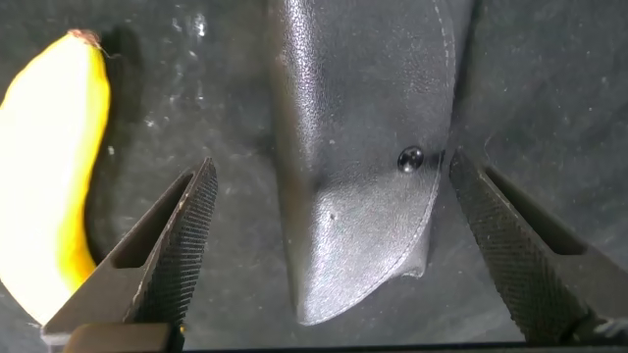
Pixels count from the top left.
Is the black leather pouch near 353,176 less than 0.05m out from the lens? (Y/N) N.
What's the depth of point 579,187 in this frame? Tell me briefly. About 0.145m from the camera.
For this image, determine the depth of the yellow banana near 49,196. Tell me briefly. 0.139m.
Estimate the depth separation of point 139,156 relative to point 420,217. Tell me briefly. Close to 0.027m.
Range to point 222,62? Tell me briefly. It's 0.131m away.
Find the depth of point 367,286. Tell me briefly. 0.144m.
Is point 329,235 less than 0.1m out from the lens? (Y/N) N.
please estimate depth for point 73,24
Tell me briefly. It's 0.129m away.
